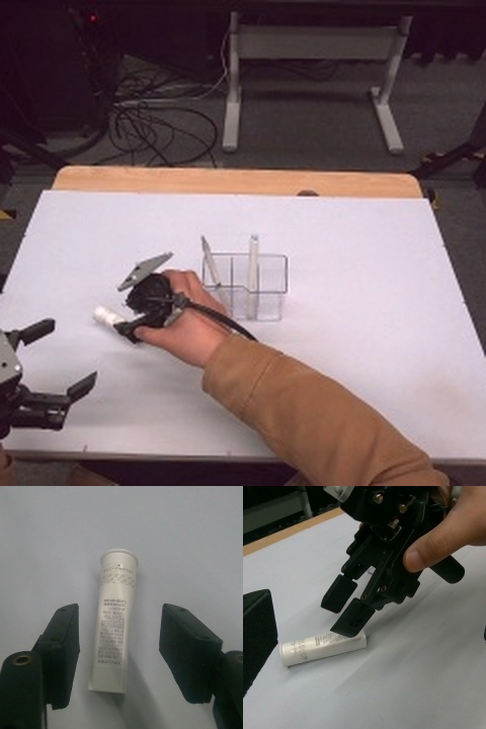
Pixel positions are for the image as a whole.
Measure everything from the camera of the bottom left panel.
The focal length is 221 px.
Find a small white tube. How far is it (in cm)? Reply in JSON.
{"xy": [112, 621], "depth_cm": 12.7}
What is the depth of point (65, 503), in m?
0.211
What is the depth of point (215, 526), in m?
0.184
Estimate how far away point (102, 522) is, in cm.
19.5
